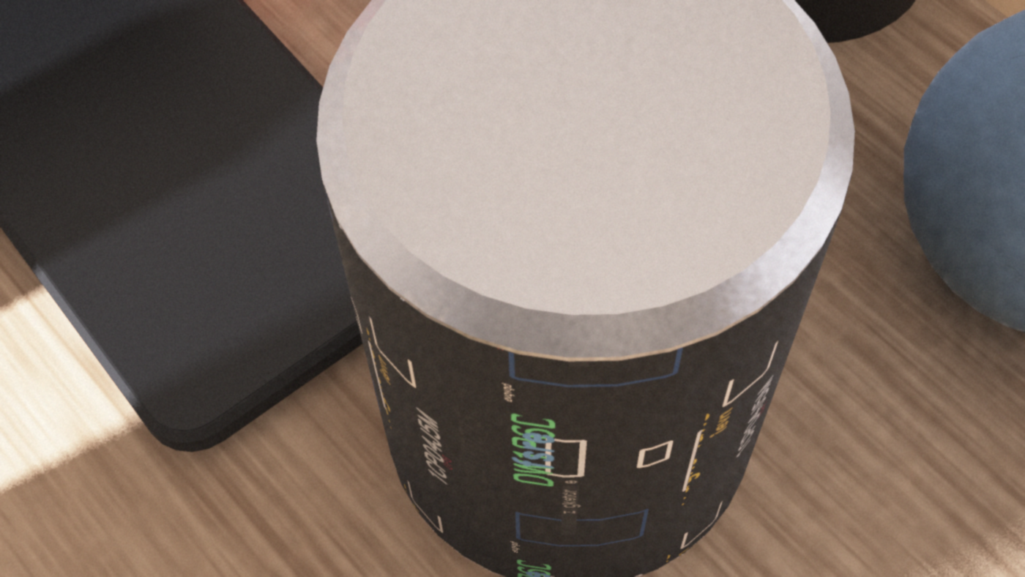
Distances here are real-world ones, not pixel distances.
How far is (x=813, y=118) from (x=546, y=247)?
41mm

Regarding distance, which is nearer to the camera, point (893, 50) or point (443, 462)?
point (443, 462)

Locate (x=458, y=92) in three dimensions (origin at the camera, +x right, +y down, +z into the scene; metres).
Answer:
(-0.007, -0.027, 0.188)

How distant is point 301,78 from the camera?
316 millimetres

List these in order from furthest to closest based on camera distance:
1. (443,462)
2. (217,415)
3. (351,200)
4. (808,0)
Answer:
(808,0)
(217,415)
(443,462)
(351,200)

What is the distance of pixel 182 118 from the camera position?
1.020ft

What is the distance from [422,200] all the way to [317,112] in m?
0.14

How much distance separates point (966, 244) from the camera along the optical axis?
25.7cm

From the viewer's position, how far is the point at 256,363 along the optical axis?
11.08 inches

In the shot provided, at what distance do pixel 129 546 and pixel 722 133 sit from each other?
15.4cm

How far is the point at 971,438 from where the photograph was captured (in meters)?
0.28

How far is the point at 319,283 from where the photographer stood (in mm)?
290

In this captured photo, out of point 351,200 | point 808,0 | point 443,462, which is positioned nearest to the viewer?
point 351,200

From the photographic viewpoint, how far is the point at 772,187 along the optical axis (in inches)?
7.07

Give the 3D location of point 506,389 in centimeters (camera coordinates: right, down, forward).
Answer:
(-0.1, 1.4, 18.5)

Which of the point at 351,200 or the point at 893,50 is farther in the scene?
the point at 893,50

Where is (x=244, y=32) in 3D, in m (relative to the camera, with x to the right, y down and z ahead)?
(-0.063, -0.060, 0.322)

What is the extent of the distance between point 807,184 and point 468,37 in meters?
0.05

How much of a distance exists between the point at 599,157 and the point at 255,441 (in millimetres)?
128

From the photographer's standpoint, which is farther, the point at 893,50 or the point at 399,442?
the point at 893,50

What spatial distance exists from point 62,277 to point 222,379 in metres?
0.04

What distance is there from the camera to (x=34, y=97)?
314 mm

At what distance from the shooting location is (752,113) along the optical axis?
0.18m
